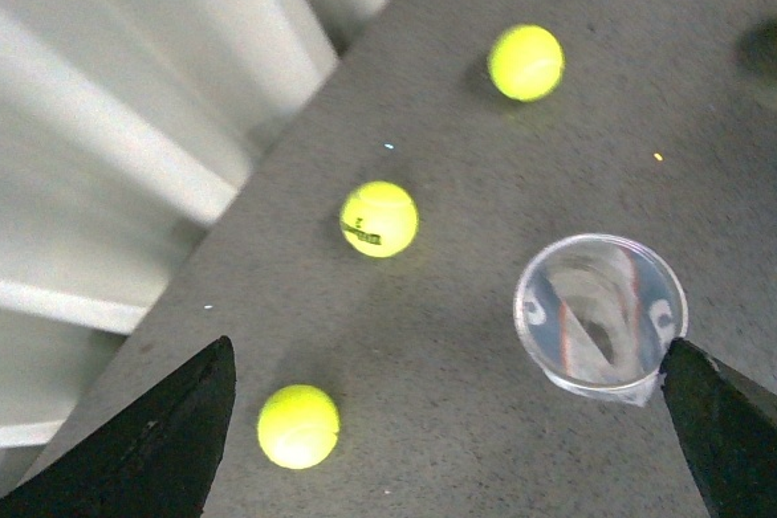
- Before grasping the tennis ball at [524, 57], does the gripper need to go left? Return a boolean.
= False
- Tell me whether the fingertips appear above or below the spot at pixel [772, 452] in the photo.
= Above
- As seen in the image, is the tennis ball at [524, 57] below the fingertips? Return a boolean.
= False
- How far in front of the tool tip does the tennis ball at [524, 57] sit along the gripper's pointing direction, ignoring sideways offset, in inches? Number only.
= 16.8
